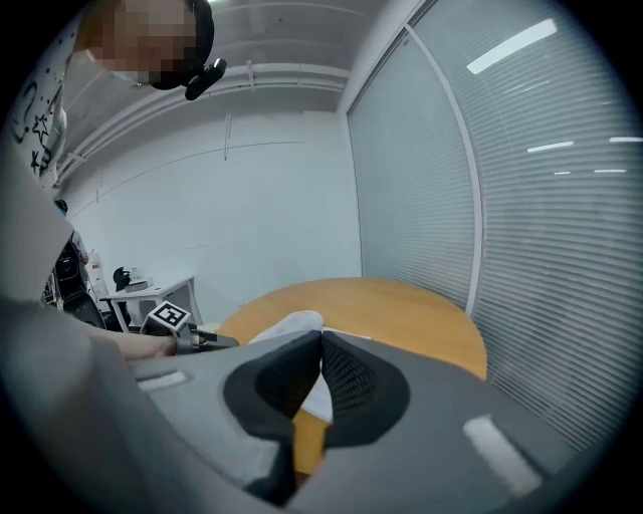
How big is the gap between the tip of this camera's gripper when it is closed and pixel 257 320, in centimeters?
58.0

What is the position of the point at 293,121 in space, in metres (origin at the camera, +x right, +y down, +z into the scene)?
(-0.346, -1.687, 1.500)

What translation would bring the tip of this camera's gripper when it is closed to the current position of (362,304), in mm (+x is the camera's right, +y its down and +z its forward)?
(190, 163, 552)

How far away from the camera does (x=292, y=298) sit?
30.81 inches

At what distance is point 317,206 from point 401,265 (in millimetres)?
1103

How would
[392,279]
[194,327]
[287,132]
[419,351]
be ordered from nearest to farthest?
[194,327] < [419,351] < [392,279] < [287,132]

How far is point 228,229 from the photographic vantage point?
1.51 metres

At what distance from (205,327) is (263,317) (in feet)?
3.96

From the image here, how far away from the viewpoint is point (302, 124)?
1525 mm

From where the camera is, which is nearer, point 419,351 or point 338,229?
point 419,351

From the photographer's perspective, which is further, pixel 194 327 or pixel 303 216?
pixel 303 216

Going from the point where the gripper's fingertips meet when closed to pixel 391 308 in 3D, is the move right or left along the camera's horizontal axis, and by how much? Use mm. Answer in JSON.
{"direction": "right", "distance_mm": 301}

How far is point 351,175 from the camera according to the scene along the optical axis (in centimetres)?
149.2

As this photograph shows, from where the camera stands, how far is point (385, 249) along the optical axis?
1134 millimetres

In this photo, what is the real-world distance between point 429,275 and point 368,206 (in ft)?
2.69

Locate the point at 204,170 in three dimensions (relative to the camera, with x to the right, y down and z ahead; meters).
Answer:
(-1.357, -1.011, 1.352)

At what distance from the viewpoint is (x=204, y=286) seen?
1.51 metres

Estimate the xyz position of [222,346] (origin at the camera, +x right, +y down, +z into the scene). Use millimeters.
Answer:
(-196, 178, 243)

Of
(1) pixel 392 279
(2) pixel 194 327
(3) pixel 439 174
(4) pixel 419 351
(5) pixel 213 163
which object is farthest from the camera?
(5) pixel 213 163

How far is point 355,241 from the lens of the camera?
5.154 ft

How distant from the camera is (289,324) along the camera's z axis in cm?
44.1

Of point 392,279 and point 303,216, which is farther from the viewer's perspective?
point 303,216

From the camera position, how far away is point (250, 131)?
4.616 ft

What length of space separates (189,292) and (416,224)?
7.708 feet

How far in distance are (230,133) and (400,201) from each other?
2020 mm

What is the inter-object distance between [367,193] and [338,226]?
52.8 cm

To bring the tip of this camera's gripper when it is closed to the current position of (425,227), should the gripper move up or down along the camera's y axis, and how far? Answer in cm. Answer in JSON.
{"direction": "up", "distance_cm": 21.9}
